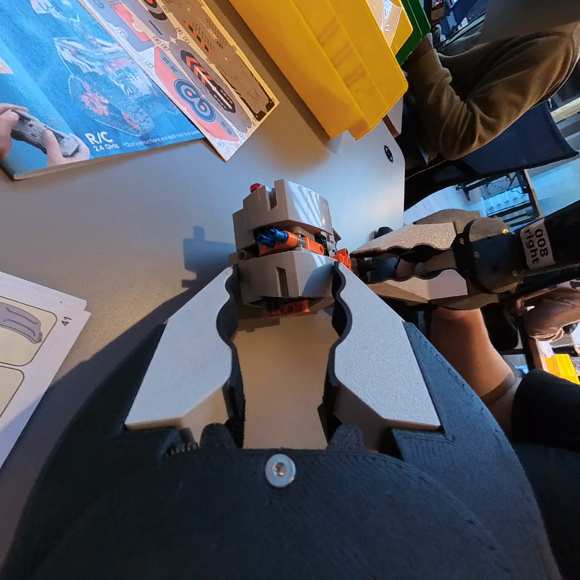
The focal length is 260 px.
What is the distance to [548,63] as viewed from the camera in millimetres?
648

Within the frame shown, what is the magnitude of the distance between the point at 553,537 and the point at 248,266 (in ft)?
1.127

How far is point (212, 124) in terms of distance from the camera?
0.687 ft

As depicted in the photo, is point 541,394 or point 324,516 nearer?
point 324,516

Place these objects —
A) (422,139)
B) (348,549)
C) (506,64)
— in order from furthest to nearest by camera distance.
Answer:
(422,139) → (506,64) → (348,549)

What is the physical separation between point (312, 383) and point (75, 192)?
20.6 centimetres

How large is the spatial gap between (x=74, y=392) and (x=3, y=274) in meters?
0.060

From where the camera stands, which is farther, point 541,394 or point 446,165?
point 446,165

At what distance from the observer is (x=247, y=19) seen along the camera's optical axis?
10.69 inches

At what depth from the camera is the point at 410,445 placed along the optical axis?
0.058 m

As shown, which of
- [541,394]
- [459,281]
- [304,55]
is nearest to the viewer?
[459,281]

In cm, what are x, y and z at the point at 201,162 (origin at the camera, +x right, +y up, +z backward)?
(-6.7, 9.7, -19.7)

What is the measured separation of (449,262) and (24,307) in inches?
12.31

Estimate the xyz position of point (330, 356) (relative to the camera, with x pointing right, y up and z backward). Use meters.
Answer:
(0.012, -0.020, -0.080)

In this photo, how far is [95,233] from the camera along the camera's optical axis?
0.138m

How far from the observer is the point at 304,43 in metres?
0.273

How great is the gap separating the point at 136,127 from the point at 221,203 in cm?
6.8

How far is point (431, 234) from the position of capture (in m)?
0.238

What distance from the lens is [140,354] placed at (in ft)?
0.264

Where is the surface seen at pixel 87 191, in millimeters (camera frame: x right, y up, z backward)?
(-110, 54, -140)

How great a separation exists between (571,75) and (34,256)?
7.465m

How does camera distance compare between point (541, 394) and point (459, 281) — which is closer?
point (459, 281)

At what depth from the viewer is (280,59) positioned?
0.956 ft
